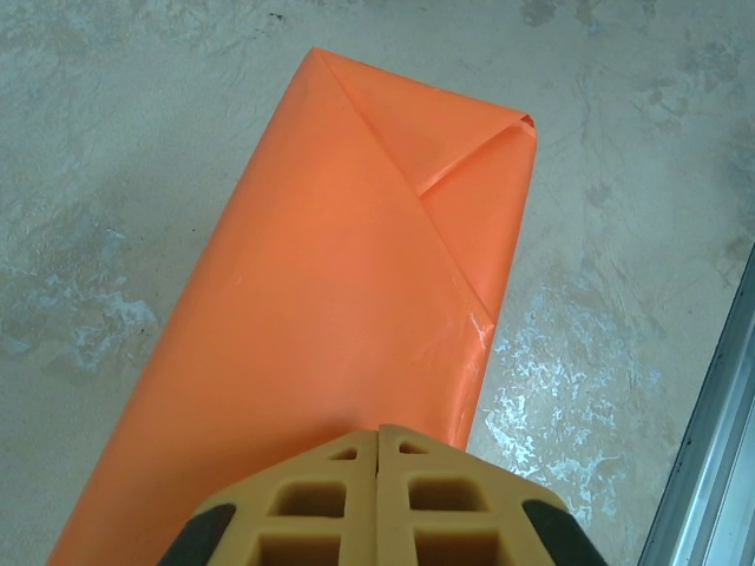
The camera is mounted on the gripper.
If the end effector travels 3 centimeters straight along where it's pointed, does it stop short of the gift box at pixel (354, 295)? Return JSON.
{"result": false}

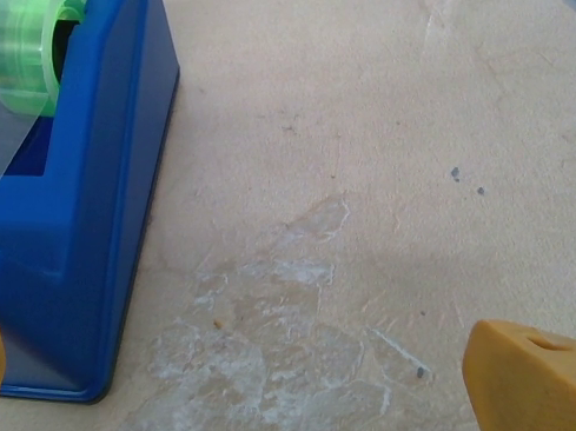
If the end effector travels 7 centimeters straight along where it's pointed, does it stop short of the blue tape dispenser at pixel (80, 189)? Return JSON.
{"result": false}

